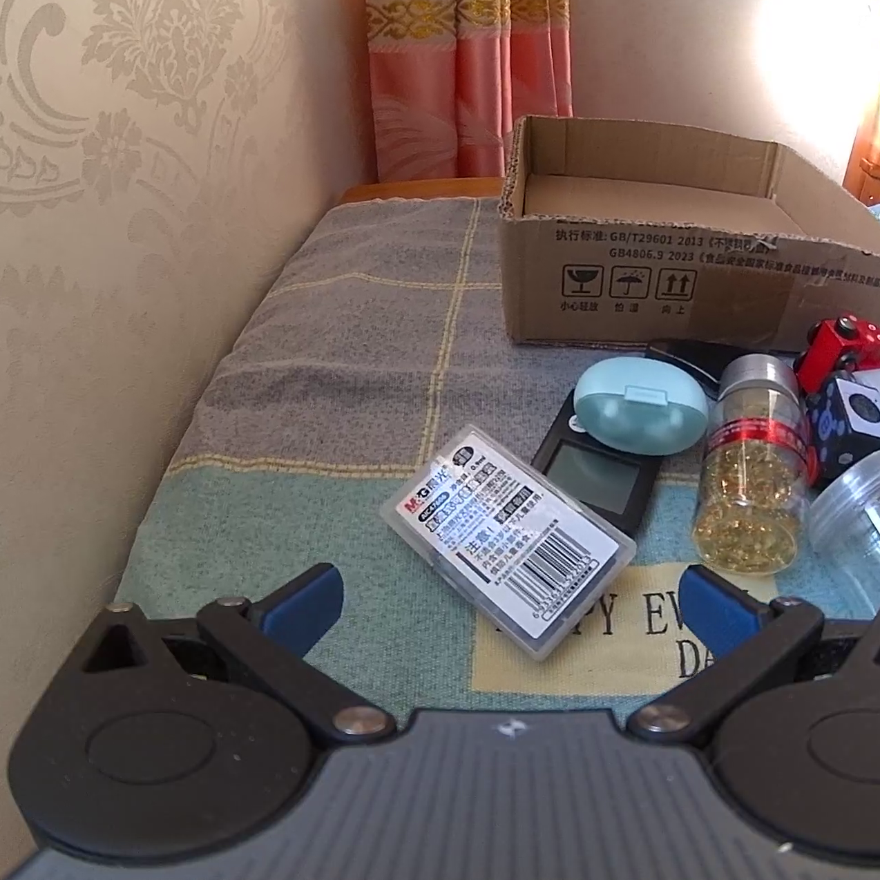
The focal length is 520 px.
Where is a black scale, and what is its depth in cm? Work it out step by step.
Position in the image: (598, 478)
Opposite edges: (549, 428), (649, 501)
Size in the image = √((649 − 549)² + (501 − 428)²) = 124 px
Real size ≈ 5.4 cm
Depth = focal length × real size / size in the image = 520 × 5.4 / 124 = 22.6 cm
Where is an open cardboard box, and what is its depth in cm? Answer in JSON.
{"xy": [698, 298], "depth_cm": 24.8}
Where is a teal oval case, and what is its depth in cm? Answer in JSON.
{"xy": [639, 416], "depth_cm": 20.6}
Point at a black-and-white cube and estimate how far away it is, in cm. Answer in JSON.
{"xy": [854, 426], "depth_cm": 17.3}
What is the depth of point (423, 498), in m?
0.200
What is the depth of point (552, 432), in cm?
22.8
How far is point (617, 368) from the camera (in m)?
0.220
